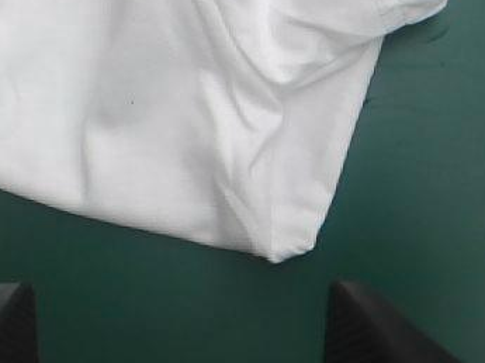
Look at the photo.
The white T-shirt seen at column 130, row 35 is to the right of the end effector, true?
No
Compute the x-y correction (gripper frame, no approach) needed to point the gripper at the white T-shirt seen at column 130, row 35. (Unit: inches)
Left: 0.6 inches, up: 1.0 inches
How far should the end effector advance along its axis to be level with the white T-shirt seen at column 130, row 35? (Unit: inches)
5.2 inches
